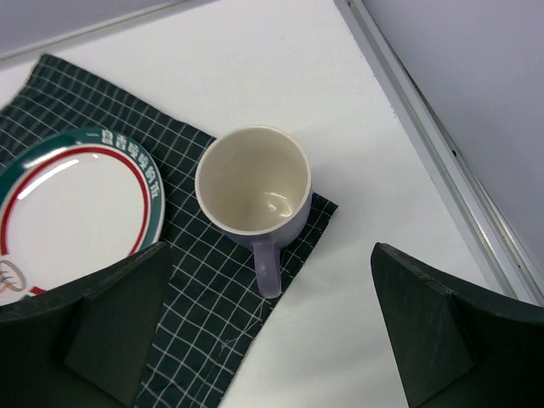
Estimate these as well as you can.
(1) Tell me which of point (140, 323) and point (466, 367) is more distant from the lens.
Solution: point (140, 323)
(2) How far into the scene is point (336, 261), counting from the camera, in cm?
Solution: 30.2
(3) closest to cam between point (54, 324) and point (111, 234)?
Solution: point (54, 324)
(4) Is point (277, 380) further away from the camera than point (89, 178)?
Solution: No.
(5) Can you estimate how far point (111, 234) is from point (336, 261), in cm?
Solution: 21.7
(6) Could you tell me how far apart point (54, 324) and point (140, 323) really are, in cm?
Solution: 4.7
